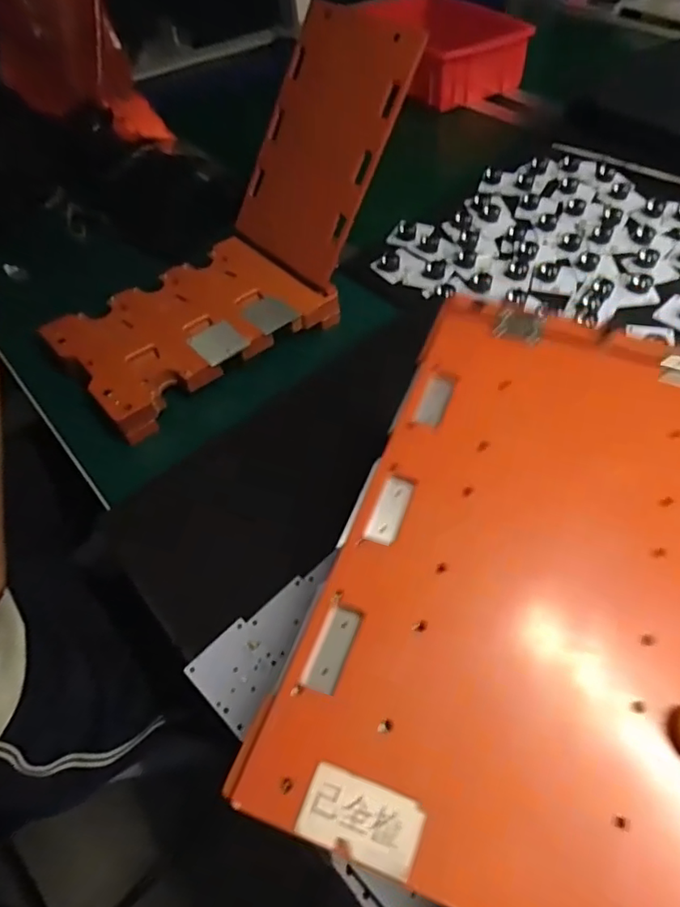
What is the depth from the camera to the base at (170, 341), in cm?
55.5
